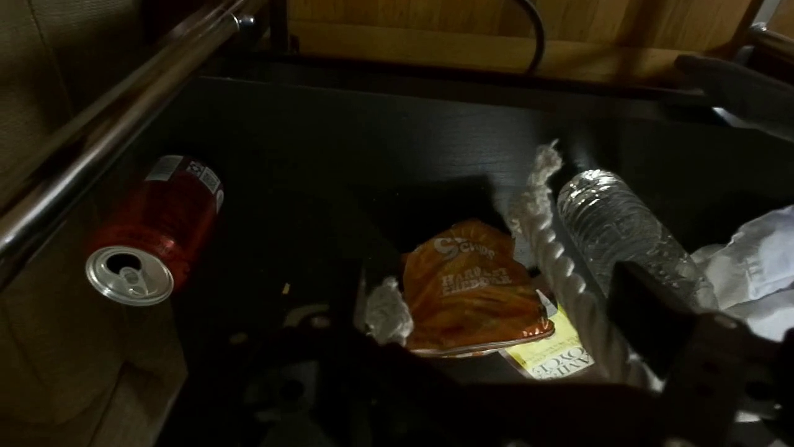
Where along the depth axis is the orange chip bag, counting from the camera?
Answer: Approximately 37.8 centimeters.
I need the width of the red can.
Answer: Somewhere near 6.4 centimeters.
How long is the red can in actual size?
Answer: I'd put the red can at 12.4 centimeters.
